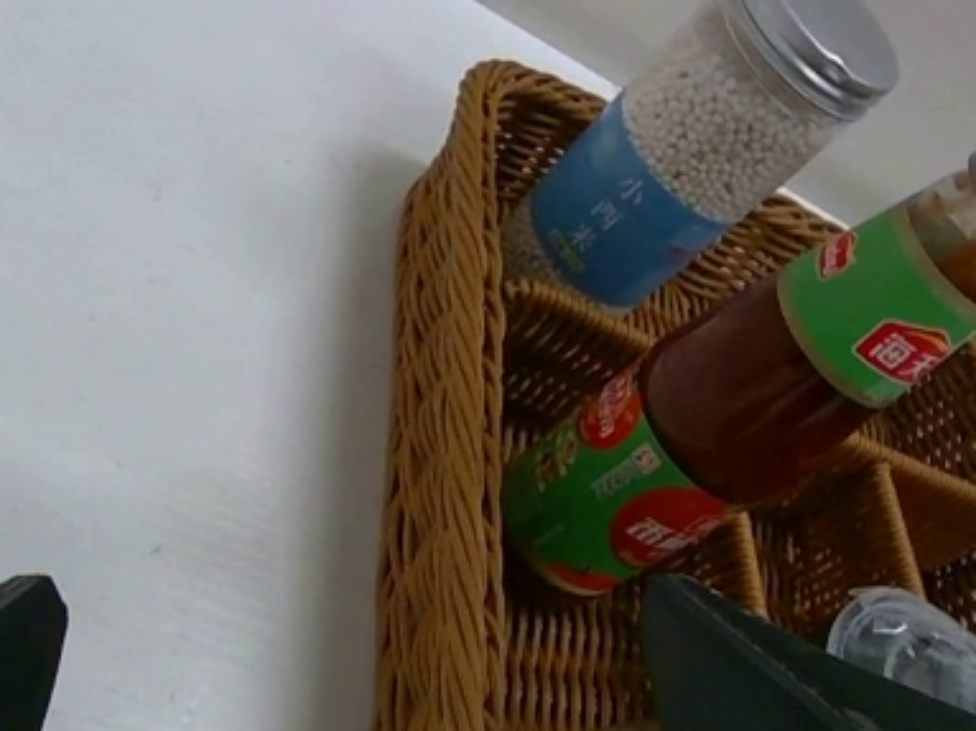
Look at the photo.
(1) How far to go forward till I'm level with the silver-lidded jar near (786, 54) in cm? Tell me briefly.
Solution: I'd say 18.8 cm.
(2) Should the end effector go left or right so it's aligned with the yellow-capped sauce bottle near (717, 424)? Tell me briefly.
Solution: Right, no doubt.
(3) Question for the scene: gripper goes 5 cm ahead in its facing direction — is the yellow-capped sauce bottle still beyond it? Yes or no?
Solution: Yes.
(4) What lateral correction lines the TCP up with the silver-lidded jar in cm? Tell me briefly.
Solution: About 11.9 cm to the right.
